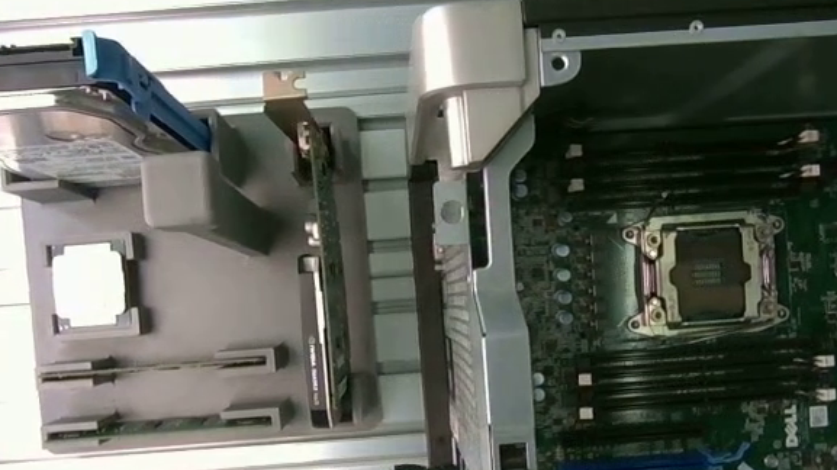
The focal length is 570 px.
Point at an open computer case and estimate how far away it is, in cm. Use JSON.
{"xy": [479, 174], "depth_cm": 21.9}
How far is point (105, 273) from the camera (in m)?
0.348
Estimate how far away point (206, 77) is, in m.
0.369
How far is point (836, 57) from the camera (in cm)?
26.0
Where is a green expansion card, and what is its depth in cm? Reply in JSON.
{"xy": [318, 296], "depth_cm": 28.9}
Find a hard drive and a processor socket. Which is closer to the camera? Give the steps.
Hard drive: at (42, 121), depth ~ 23.2 cm
Processor socket: at (708, 273), depth ~ 35.3 cm
Comparison: 23.2 < 35.3
Answer: hard drive
